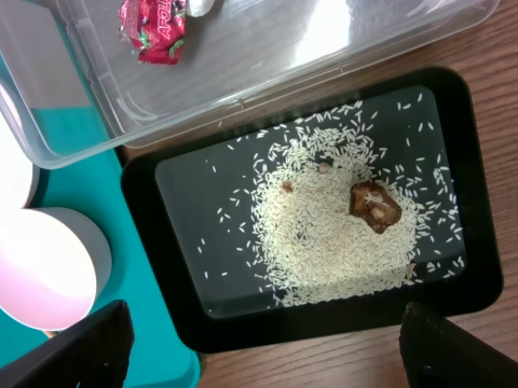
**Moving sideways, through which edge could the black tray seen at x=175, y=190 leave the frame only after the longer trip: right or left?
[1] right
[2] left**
1

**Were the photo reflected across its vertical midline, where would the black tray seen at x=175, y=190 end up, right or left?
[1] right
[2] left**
1

